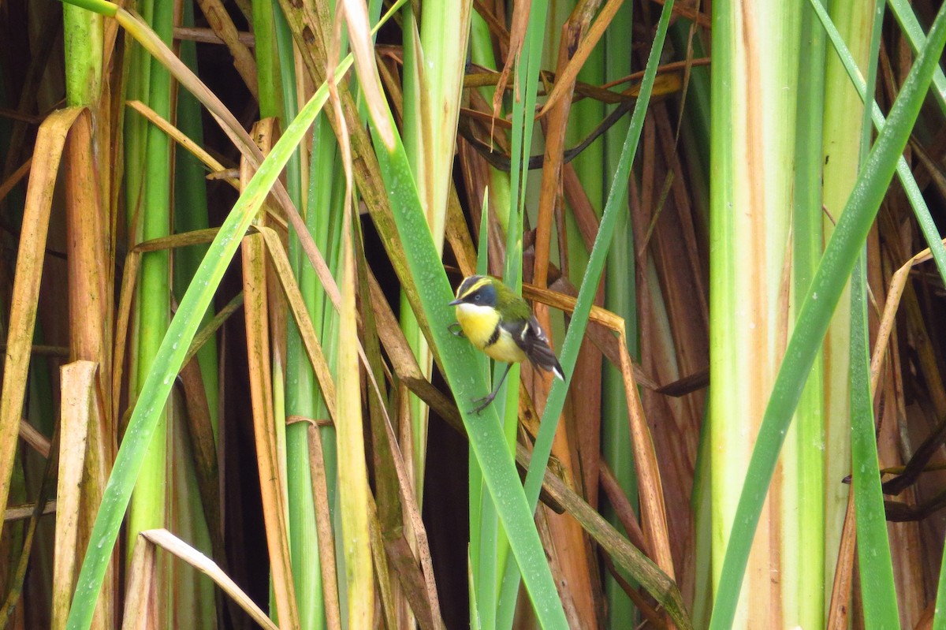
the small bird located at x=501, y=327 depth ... 78 cm
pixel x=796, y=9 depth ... 73 cm
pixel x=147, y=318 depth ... 78 cm
